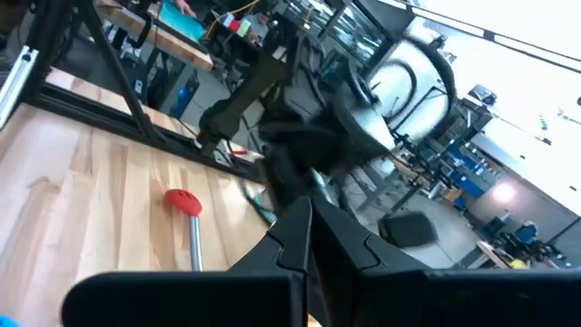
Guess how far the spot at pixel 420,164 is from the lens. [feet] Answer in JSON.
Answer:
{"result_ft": 12.0}
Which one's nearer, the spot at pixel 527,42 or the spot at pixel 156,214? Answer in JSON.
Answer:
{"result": "spot at pixel 156,214"}
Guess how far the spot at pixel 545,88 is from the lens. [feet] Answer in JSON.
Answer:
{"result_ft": 12.8}
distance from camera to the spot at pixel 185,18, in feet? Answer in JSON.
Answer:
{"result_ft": 5.9}
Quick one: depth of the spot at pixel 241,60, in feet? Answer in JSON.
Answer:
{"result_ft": 14.3}
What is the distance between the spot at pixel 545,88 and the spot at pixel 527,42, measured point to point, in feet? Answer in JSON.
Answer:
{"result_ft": 2.6}
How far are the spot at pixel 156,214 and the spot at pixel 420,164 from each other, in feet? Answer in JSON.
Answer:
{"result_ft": 12.0}
